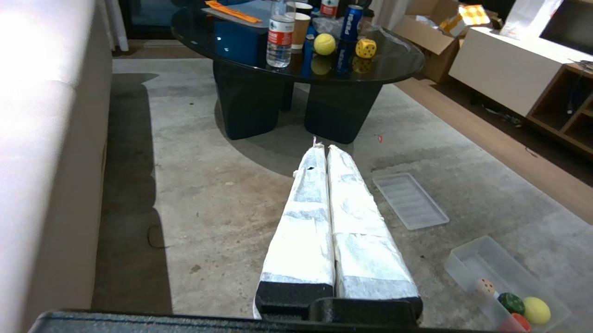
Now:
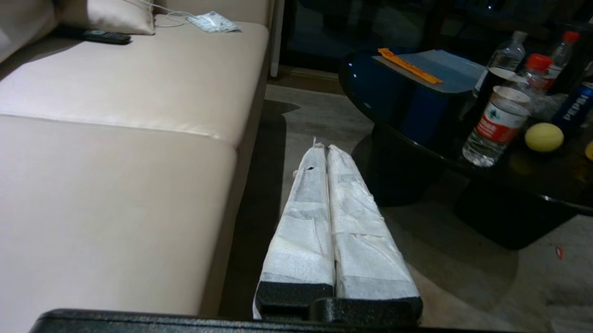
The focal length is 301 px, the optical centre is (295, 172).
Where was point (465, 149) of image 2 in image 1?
[267, 58]
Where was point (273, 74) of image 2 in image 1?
[124, 48]
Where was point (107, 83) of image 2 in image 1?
out of view
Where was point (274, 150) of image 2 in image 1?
[140, 114]
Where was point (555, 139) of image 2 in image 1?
[329, 43]
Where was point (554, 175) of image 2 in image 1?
[332, 67]
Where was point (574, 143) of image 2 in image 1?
[353, 48]
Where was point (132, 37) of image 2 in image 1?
out of view
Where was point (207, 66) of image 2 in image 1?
[27, 28]
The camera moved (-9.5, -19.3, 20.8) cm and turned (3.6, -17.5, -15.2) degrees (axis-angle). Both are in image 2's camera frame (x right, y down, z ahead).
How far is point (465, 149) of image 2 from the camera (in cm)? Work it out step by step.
Same point in image 1: (267, 58)
Lens distortion: small
Without the rotation = (267, 58) rotated by (-3.6, 17.5, 15.2) degrees = (388, 85)
Disparity in x = 388 − 465 = -77 px
Pixels from centre = 388 − 295 = 93 px
Depth = (focal length × move right − pixels from centre × move ahead) / disparity = (301 × (-9.5) − 93 × 20.8) / (-77) = (-2859.5 − 1934.4) / (-77) = -4793.9 / (-77) = 62.3 cm
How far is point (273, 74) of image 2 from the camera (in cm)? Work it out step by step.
Same point in image 1: (124, 48)
Lens distortion: small
Without the rotation = (124, 48) rotated by (-3.6, 17.5, 15.2) degrees = (262, 56)
Disparity in y = 56 − 74 = -18 px
Pixels from centre = 56 − 172 = -116 px
Depth = (focal length × move down − pixels from centre × move ahead) / disparity = (301 × (-19.3) − (-116) × 20.8) / (-18) = (-5809.3 − (-2412.8)) / (-18) = -3396.5 / (-18) = 188.7 cm
